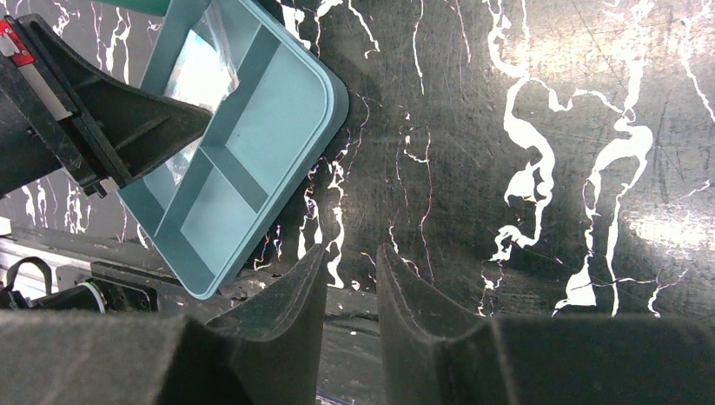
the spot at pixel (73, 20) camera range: 0.37 metres
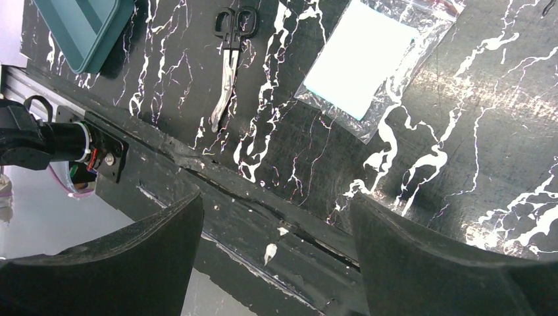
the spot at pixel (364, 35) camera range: 0.26 metres
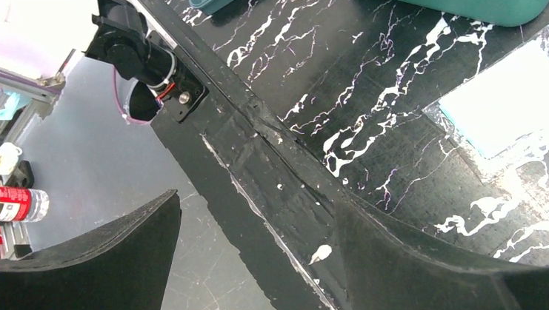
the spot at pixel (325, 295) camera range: 0.33 metres
